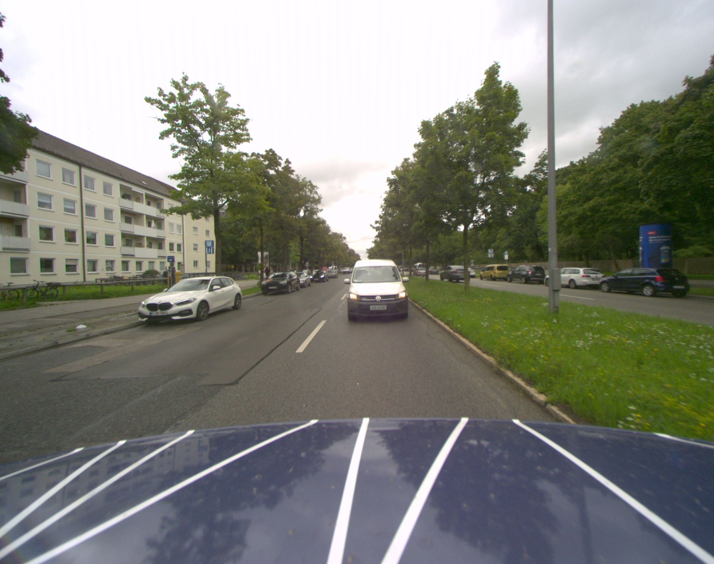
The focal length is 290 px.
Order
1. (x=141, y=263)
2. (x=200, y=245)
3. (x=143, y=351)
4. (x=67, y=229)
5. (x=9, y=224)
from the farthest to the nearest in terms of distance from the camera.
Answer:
(x=200, y=245) → (x=141, y=263) → (x=67, y=229) → (x=9, y=224) → (x=143, y=351)

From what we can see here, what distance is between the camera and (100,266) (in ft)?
108

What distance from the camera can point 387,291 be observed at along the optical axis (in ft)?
27.6

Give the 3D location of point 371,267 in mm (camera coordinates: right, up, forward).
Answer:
(493, 494, 9623)

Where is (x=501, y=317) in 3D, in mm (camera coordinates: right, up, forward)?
(3721, -912, 7353)

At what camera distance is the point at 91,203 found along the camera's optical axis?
31851 millimetres

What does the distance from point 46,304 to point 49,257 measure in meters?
17.8

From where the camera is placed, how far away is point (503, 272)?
30.7 metres

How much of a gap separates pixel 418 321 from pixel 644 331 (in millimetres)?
4896

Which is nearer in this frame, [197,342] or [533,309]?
[197,342]

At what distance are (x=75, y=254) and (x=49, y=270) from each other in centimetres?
281

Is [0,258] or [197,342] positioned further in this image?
[0,258]

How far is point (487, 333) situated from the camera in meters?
5.52

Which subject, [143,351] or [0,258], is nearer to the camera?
[143,351]

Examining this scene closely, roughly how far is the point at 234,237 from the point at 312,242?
1266 inches

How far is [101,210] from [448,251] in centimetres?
6618

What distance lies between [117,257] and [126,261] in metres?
1.62

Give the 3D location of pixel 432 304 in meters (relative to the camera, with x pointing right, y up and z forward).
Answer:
(2.77, -0.79, 10.55)

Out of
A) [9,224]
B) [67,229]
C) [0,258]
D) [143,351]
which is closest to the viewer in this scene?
[143,351]

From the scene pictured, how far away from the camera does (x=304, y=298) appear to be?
16902 mm

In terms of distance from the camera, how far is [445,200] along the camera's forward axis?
11970 millimetres

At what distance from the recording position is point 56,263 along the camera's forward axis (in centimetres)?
2848

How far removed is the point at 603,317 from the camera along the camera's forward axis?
23.9ft
